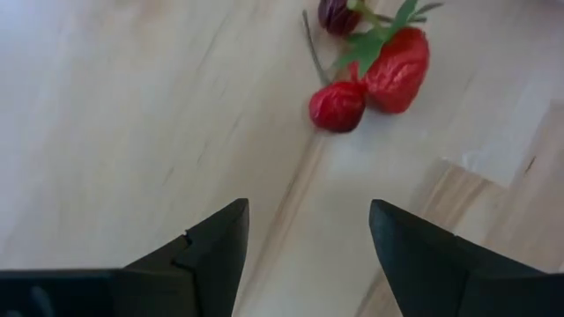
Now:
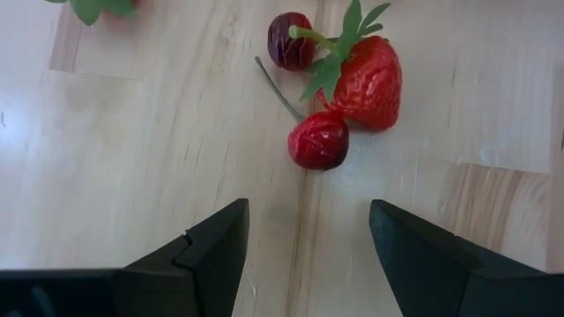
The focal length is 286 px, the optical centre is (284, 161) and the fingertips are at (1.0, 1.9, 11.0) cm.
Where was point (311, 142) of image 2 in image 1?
[332, 106]
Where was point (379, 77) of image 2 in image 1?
[409, 69]
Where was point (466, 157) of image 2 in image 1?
[451, 157]
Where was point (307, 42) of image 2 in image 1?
[357, 14]
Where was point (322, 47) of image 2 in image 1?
[364, 20]
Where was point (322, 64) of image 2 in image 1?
[363, 39]
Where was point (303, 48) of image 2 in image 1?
[351, 19]
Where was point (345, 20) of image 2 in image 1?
[403, 6]
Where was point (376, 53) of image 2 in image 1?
[414, 45]
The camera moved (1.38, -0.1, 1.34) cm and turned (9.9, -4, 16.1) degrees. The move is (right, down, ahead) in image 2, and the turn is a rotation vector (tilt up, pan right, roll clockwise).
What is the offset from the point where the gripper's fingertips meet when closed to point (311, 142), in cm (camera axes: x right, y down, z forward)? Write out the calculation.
Match in image 1: (332, 106)
Lens distortion: small
With the camera's turn undone = (332, 106) rotated by (-9.9, 4, -16.1) degrees = (341, 141)
Disparity in x = 341 - 311 = 30 px
Pixels from centre = 341 - 284 = 57 px
Depth = (focal length * move right - pixels from centre * move ahead) / disparity = (286 * 1.38 - 57 * 1.34) / 30 = (394.68 - 76.38) / 30 = 318.3 / 30 = 10.6 cm
Right of the camera = (x - centre x) * depth / focal length = (311 - 284) * 10.6 / 286 = 1.0 cm
Down from the camera = (y - centre y) * depth / focal length = (142 - 161) * 10.6 / 286 = -0.7 cm
From the fingertips = (right, down, depth) - fingertips = (1.0, -0.7, 10.6) - (1.0, 1.9, 11.0) = (0.0, -2.6, -0.4) cm
Between the fingers? no
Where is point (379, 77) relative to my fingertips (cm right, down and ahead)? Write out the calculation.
Match in image 1: (409, 69)
Lens distortion: small
With the camera's turn undone = (409, 69) rotated by (-9.9, 4, -16.1) degrees = (403, 86)
Disparity in x = 403 - 379 = 24 px
Pixels from centre = 403 - 284 = 119 px
Depth = (focal length * move right - pixels from centre * move ahead) / disparity = (286 * 1.38 - 119 * 1.34) / 24 = (394.68 - 159.46) / 24 = 235.22 / 24 = 9.8 cm
Right of the camera = (x - centre x) * depth / focal length = (379 - 284) * 9.8 / 286 = 3.3 cm
Down from the camera = (y - centre y) * depth / focal length = (77 - 161) * 9.8 / 286 = -2.9 cm
From the fingertips = (right, down, depth) - fingertips = (3.3, -2.9, 9.8) - (1.0, 1.9, 11.0) = (2.3, -4.8, -1.2) cm
Between the fingers? no
